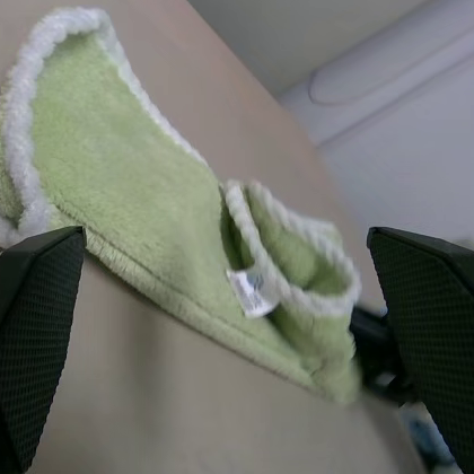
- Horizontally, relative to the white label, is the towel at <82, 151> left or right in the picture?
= left
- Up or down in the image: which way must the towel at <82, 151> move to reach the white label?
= down
